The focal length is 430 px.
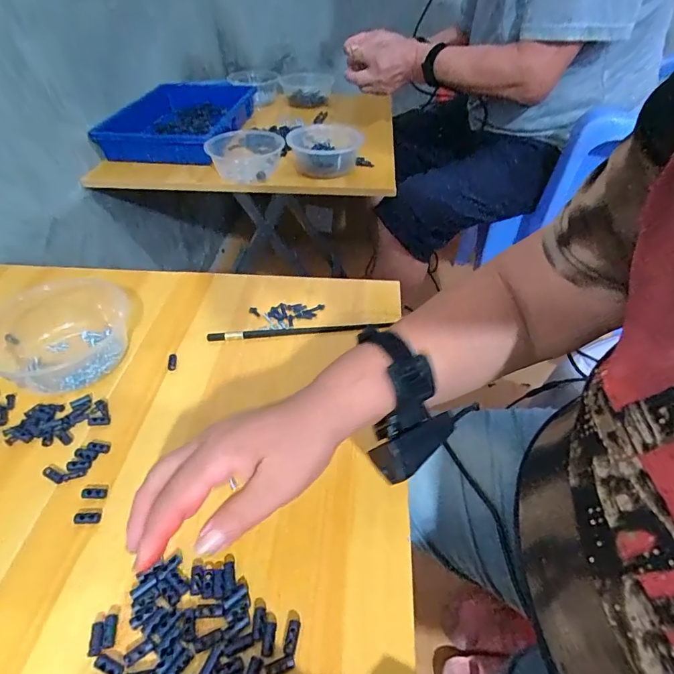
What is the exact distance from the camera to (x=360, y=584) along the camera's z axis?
0.311 meters

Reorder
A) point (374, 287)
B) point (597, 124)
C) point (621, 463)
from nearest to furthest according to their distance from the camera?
point (621, 463) < point (374, 287) < point (597, 124)

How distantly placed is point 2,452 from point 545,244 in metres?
0.478

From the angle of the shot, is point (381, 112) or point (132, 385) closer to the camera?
point (132, 385)

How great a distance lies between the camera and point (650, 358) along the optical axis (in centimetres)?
21.1

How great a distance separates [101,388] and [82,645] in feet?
0.723

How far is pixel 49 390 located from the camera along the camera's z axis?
0.425 metres

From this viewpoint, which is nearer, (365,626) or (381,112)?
(365,626)

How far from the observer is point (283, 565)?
12.51 inches

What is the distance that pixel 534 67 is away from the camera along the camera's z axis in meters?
0.627

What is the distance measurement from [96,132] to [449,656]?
108.1cm

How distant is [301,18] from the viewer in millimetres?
1402

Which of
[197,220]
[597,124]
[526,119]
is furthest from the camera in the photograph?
[197,220]

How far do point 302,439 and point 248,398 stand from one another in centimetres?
18.8

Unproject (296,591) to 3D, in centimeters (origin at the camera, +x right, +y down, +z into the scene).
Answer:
(-2.9, 18.2, 30.6)

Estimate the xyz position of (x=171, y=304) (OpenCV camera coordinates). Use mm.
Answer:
(-206, -40, 535)

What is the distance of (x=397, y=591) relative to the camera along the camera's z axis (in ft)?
1.002

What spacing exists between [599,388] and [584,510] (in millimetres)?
74

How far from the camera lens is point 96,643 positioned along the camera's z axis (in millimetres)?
279

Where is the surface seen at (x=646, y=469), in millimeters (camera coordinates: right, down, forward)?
(150, 64, 208)

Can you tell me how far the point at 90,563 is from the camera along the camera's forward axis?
0.316 m

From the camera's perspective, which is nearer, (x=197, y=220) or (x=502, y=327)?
(x=502, y=327)

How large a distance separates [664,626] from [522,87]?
699 mm
